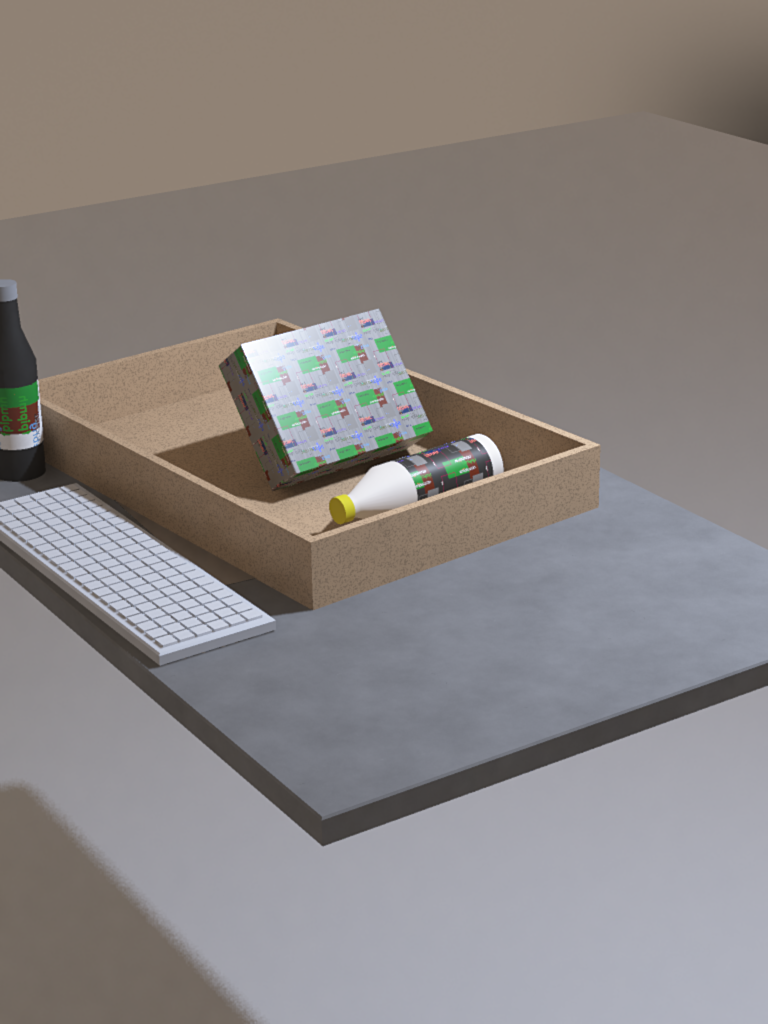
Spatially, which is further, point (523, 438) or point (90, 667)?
point (90, 667)

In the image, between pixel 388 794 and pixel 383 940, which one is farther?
pixel 383 940

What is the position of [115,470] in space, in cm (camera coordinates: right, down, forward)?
(-30.2, -4.7, 232.0)

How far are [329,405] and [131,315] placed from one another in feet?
12.431

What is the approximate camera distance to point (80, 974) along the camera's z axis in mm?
3098

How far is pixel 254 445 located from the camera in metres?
2.353

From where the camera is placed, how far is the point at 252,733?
6.050 ft

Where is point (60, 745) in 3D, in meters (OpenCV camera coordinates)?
(-0.586, 0.423, 3.733)

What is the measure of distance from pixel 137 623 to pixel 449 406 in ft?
1.924

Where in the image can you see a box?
(324,398)

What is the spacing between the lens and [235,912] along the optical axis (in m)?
3.241

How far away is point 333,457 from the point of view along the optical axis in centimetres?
233.2

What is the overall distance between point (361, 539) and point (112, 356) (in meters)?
3.732

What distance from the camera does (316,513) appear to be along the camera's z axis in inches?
90.14

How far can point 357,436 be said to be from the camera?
2.358 meters

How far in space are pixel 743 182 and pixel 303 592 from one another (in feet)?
18.383

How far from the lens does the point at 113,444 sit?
2307mm
